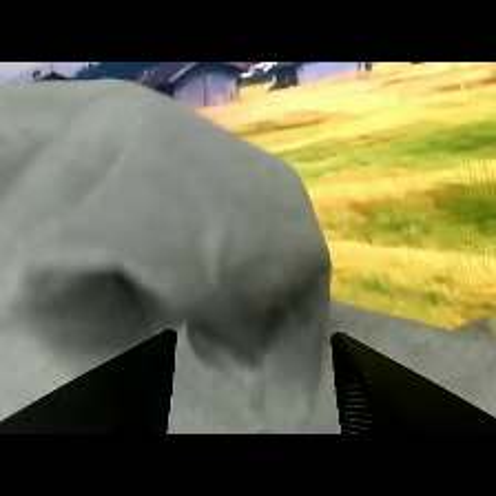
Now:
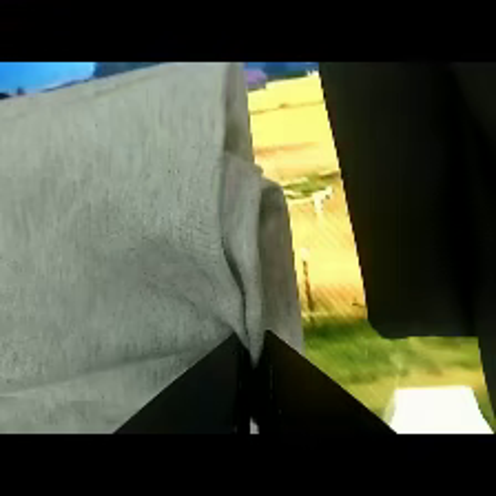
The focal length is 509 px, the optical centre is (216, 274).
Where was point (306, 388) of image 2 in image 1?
on the gripper
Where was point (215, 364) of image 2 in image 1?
on the gripper
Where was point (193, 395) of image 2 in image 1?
on the gripper
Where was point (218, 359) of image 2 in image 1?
on the gripper
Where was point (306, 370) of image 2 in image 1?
on the gripper
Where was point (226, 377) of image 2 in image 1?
on the gripper
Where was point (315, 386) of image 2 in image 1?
on the gripper
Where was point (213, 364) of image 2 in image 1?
on the gripper
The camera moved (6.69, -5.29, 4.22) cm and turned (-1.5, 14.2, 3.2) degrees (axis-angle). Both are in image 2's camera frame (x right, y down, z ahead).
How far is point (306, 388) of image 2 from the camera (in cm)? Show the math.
In image 1: it moves with the camera, so can't triangulate
Depth ≈ 12.5 cm
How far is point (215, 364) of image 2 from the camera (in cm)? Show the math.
In image 1: it moves with the camera, so can't triangulate
Depth ≈ 14.0 cm
